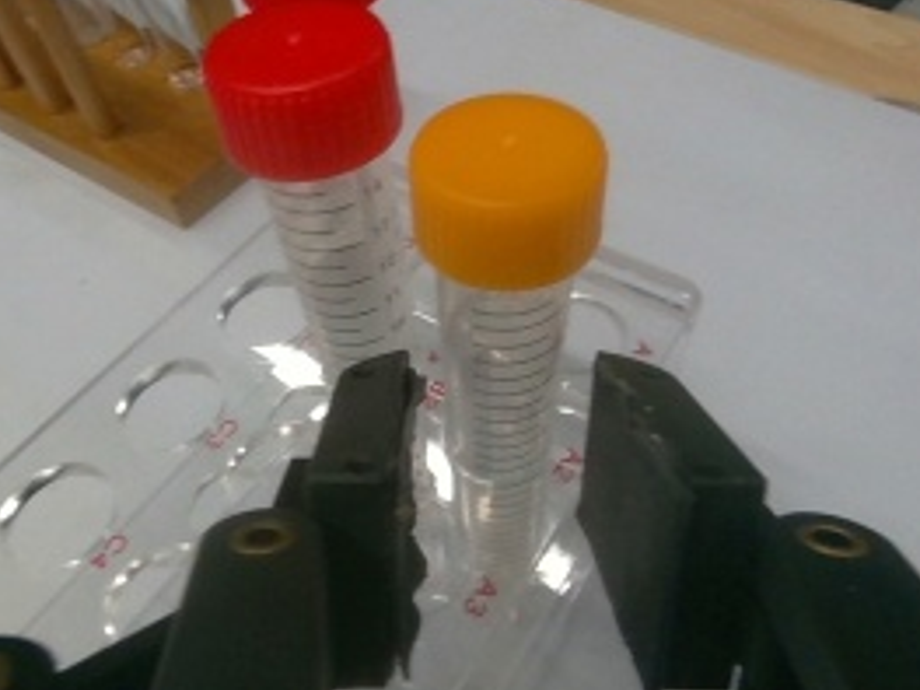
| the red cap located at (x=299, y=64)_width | 1.9 centimeters |
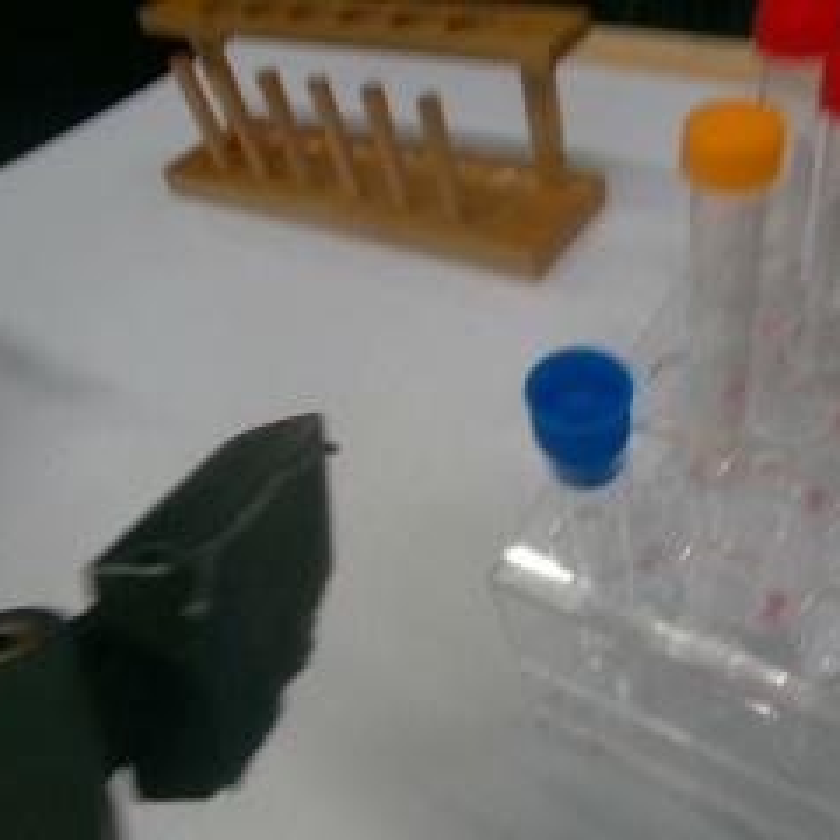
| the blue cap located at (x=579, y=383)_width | 1.4 centimeters |
